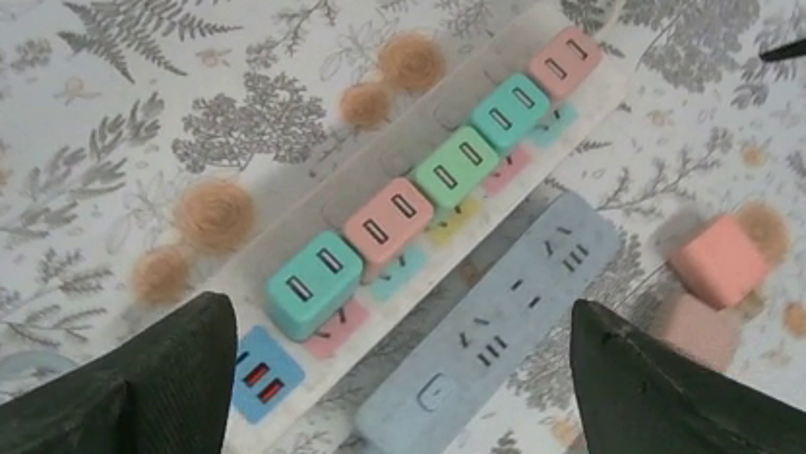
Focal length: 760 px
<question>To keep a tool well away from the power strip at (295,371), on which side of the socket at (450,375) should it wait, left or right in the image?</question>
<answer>right</answer>
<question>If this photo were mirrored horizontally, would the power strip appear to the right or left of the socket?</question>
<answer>right</answer>
